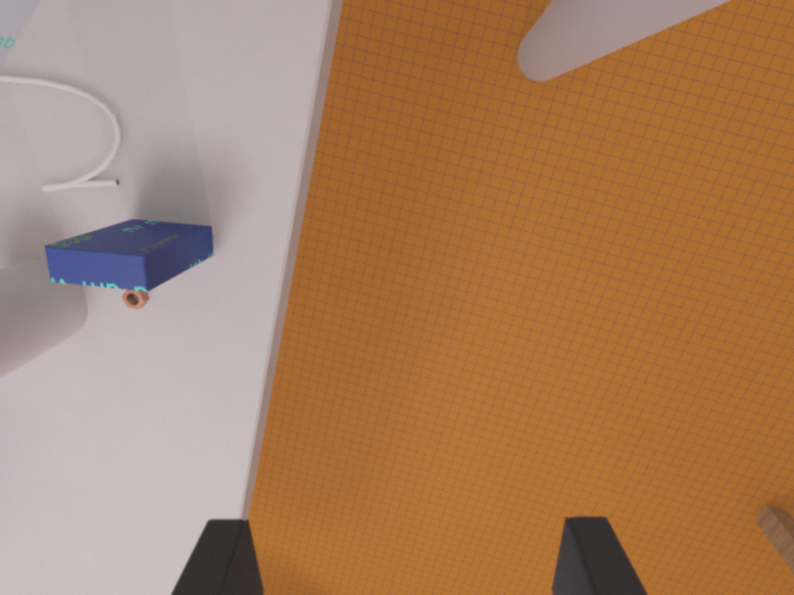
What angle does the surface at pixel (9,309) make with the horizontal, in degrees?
90 degrees.
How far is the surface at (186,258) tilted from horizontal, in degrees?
90 degrees.
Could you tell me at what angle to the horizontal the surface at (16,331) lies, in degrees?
90 degrees.
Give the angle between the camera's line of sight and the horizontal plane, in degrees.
69 degrees.
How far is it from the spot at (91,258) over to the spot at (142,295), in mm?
100 millimetres.
